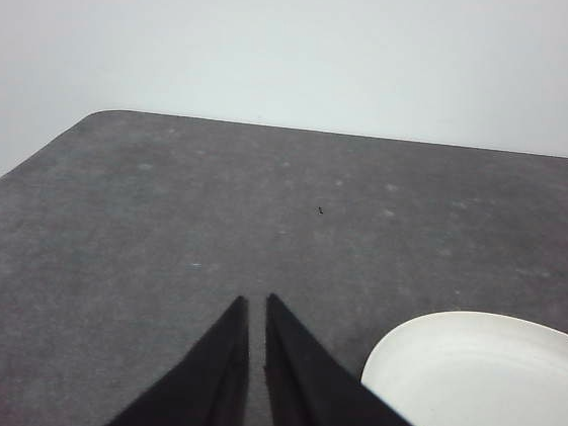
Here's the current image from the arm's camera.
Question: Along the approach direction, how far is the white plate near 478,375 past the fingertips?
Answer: ~142 millimeters.

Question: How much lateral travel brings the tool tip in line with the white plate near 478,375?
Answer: Right 146 millimeters.

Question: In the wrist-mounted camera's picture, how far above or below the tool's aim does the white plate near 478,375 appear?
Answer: Down 147 millimeters.

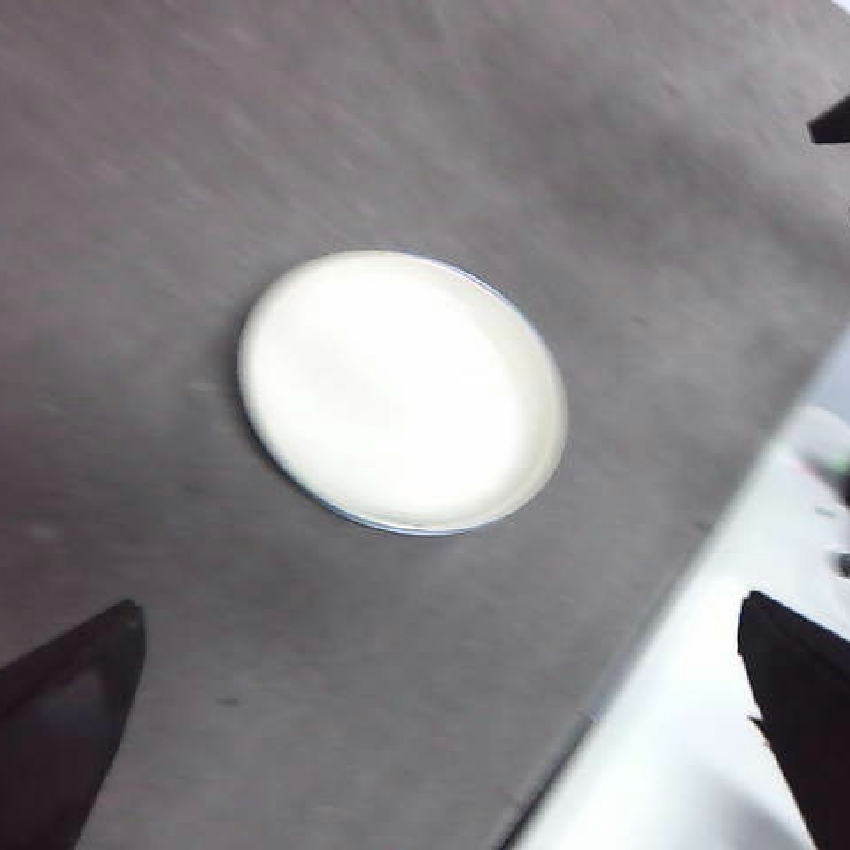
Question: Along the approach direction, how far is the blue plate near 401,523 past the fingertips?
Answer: ~324 millimeters.

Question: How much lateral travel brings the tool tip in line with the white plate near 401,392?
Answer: Left 30 millimeters.

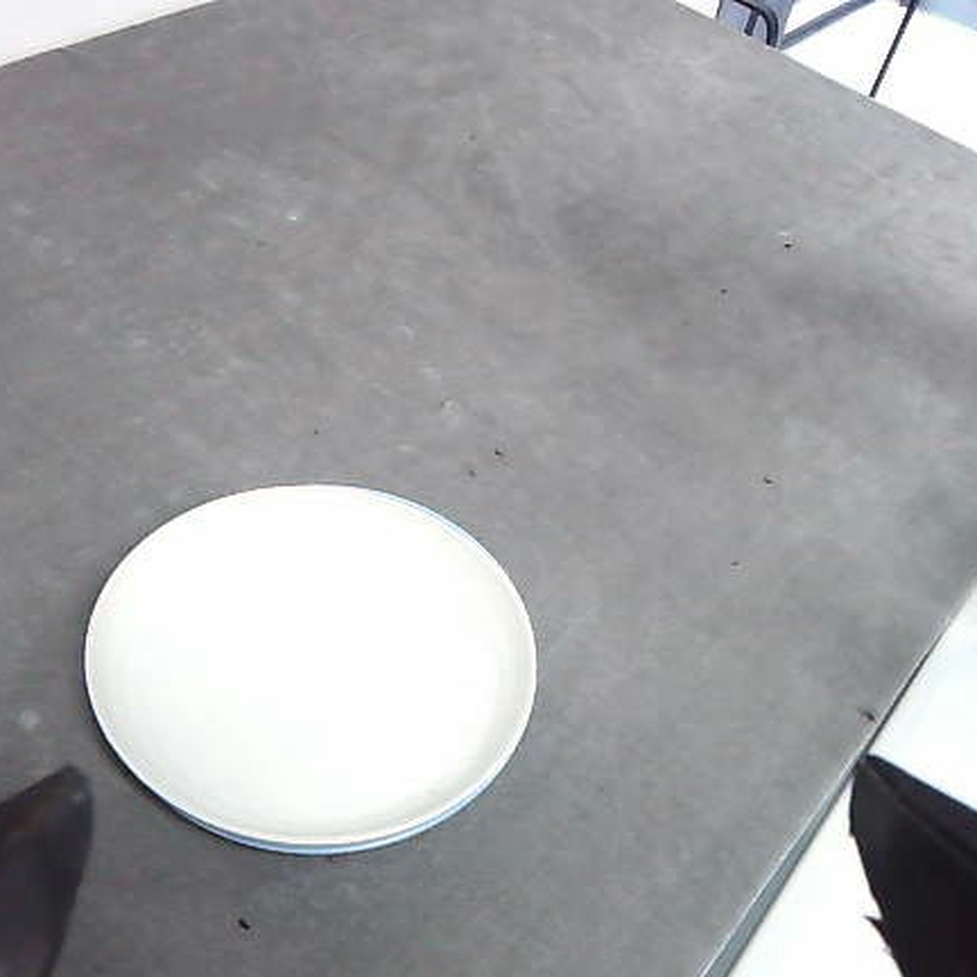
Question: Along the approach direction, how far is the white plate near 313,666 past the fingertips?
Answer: ~338 millimeters.

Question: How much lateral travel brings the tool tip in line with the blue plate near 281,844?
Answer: Left 83 millimeters.

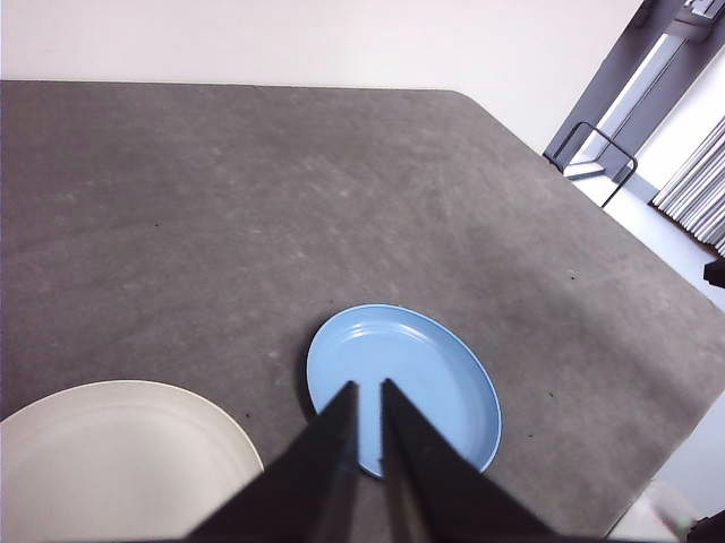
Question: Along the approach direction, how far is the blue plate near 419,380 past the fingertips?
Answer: ~348 millimeters.

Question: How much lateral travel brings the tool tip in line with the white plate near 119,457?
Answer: Left 185 millimeters.

